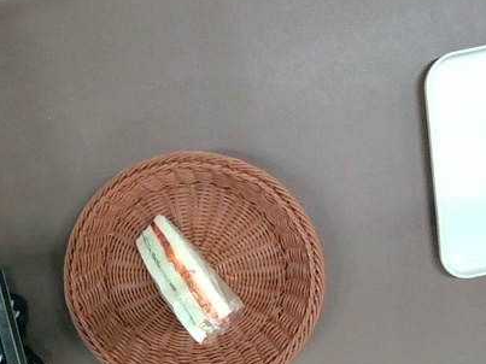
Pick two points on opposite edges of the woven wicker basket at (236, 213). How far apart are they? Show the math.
True size ≈ 28.9 cm
Edge pixels: (64, 276), (323, 276)
Size in pixels = 323 - 64 = 259 px
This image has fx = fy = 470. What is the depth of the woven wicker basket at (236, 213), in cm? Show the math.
Distance = focal length * true size / size in pixels = 470 * 28.9 / 259 = 52.4 cm
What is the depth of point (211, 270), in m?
0.524
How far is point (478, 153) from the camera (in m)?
0.544
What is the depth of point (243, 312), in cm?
58.0
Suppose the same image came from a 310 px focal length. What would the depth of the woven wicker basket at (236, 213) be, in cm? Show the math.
Distance = focal length * true size / size in pixels = 310 * 28.9 / 259 = 34.6 cm
